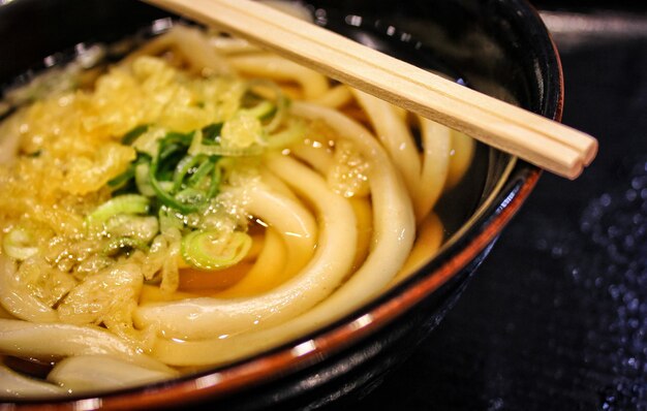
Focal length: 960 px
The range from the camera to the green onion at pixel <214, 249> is 239mm.
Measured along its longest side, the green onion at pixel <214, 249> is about 17mm.
